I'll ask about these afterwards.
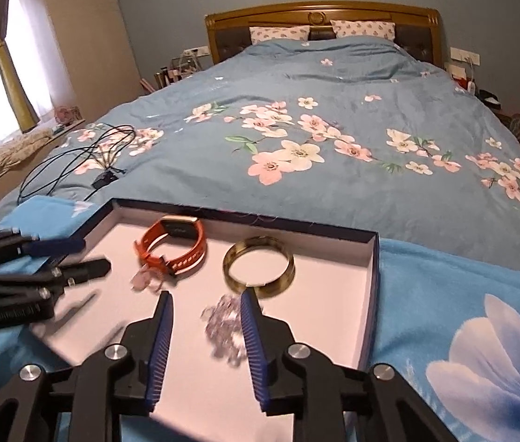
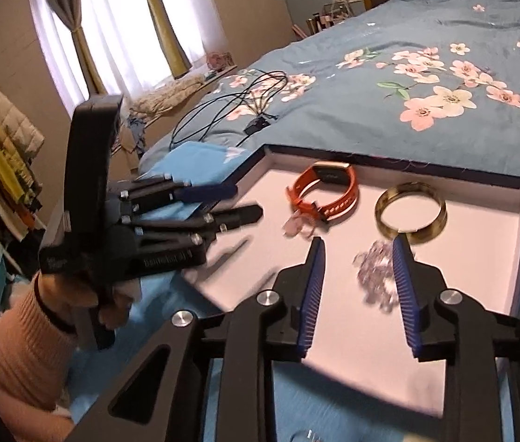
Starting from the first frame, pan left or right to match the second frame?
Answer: left
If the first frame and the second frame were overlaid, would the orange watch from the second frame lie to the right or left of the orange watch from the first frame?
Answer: right
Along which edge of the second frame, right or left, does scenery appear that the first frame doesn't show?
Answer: left
